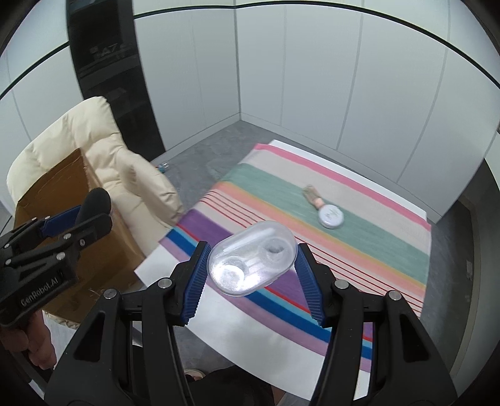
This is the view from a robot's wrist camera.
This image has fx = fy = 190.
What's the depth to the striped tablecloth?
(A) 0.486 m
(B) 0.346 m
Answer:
(B) 0.346 m
